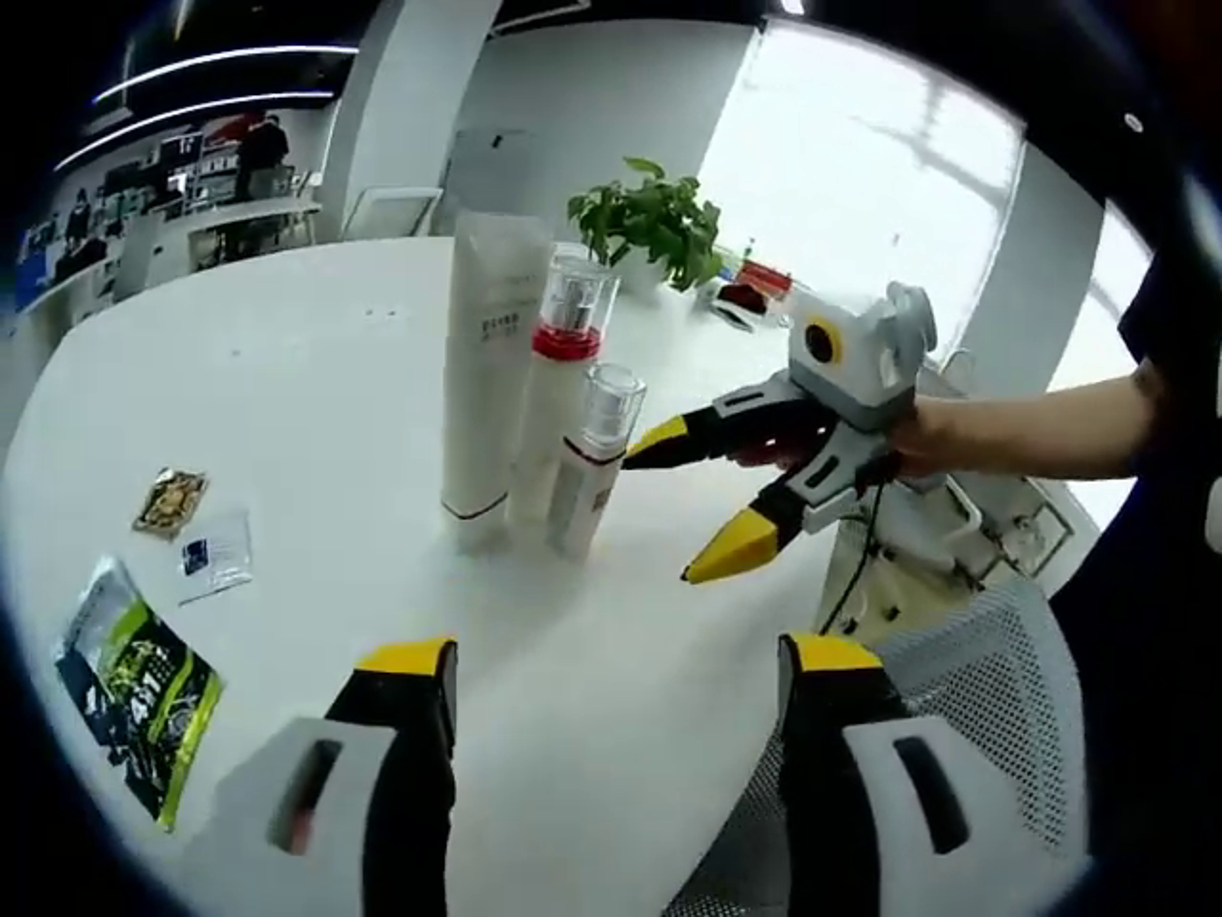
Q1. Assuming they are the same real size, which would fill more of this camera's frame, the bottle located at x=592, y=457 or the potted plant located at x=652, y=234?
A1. the bottle

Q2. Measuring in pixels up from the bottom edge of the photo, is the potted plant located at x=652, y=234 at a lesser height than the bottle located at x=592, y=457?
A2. no

